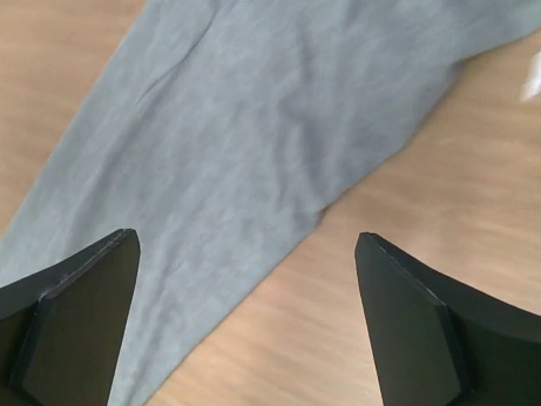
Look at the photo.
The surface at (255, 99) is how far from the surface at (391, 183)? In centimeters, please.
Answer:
About 11.0 centimeters, straight-line.
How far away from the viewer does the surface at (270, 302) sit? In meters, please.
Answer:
It's about 0.324 meters away.
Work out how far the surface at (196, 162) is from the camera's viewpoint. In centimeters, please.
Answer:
The surface at (196, 162) sits about 34.3 centimeters away.
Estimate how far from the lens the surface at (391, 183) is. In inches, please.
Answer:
Somewhere near 11.3 inches.
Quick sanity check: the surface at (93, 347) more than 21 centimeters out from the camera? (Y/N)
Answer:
N
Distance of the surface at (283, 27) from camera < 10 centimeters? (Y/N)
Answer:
N
